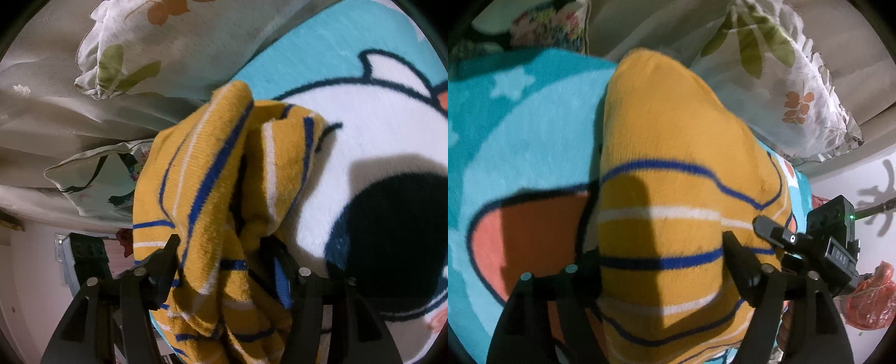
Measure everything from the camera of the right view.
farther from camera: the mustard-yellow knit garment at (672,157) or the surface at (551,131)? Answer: the surface at (551,131)
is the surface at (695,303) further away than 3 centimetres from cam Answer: yes
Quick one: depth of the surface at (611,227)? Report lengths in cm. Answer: 7.7 centimetres
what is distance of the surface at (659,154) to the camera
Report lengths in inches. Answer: 3.3 inches
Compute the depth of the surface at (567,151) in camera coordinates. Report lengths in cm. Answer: 12.4 centimetres
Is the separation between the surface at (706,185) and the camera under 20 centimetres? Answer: yes
